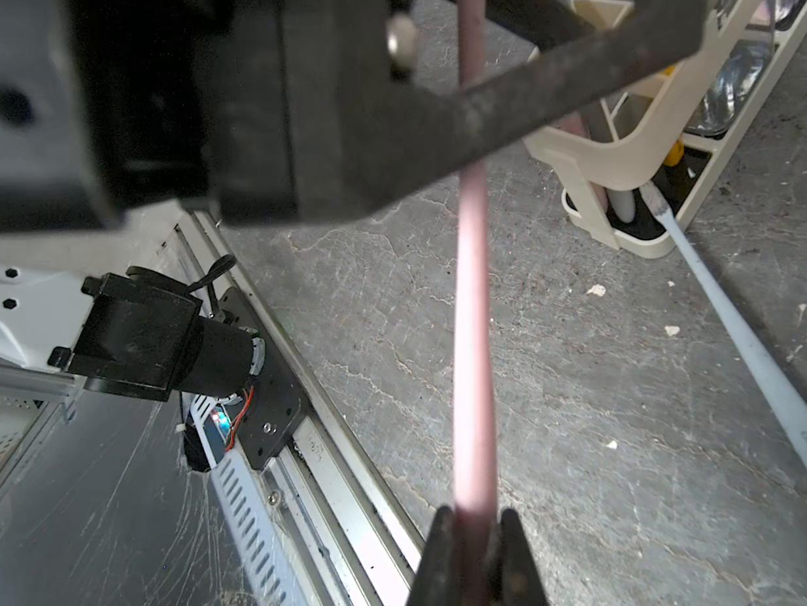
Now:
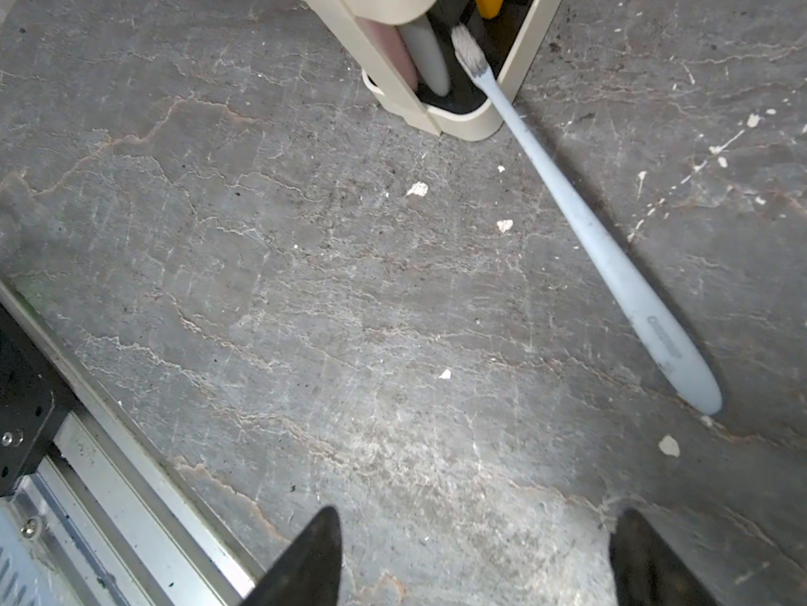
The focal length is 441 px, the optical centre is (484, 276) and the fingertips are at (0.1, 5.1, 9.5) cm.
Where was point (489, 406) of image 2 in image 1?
[650, 478]
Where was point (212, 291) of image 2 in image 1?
[422, 344]
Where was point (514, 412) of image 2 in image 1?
[672, 488]
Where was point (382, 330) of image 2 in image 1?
[559, 398]
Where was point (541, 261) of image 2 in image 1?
[704, 365]
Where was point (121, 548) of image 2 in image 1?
[335, 529]
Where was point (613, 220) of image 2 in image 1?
[773, 342]
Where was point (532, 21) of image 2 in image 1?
[708, 173]
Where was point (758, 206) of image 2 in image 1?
out of view
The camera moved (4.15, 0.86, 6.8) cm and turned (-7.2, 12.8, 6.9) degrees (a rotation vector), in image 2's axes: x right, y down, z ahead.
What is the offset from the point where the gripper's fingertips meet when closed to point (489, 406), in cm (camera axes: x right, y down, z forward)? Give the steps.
Match in image 1: (650, 478)
Lens distortion: small
Without the rotation = (650, 478) rotated by (7.2, -12.8, -6.9) degrees = (557, 391)
Parallax in x = 557 - 489 = 68 px
Pixels from centre = 557 - 484 = 73 px
Depth = (focal length × move right - pixels from centre × move ahead) / parallax = (441 × 4.15 - 73 × 6.8) / 68 = (1830.15 - 496.4) / 68 = 1333.75 / 68 = 19.6 cm
Right of the camera ≈ 0.3 cm
Down from the camera ≈ 5.4 cm
Offset = (right, down, depth) - fingertips = (0.3, 5.4, 19.6) - (0.1, 5.1, 9.5) = (0.2, 0.3, 10.1) cm
Between the fingers? no
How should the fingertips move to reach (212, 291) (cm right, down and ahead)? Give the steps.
Match in image 1: (422, 344)
Lens distortion: small
Without the rotation = (422, 344) rotated by (7.2, -12.8, -6.9) degrees = (324, 304)
Parallax in x = 324 - 212 = 112 px
Pixels from centre = 324 - 484 = -160 px
Depth = (focal length × move right - pixels from centre × move ahead) / parallax = (441 × 4.15 - (-160) × 6.8) / 112 = (1830.15 - (-1088)) / 112 = 2918.15 / 112 = 26.1 cm
Right of the camera = (x - centre x) × depth / focal length = (212 - 484) × 26.1 / 441 = -16.1 cm
Down from the camera = (y - centre y) × depth / focal length = (291 - 276) × 26.1 / 441 = 0.9 cm
Offset = (right, down, depth) - fingertips = (-16.1, 0.9, 26.1) - (0.1, 5.1, 9.5) = (-16.2, -4.2, 16.6) cm
Between the fingers? no
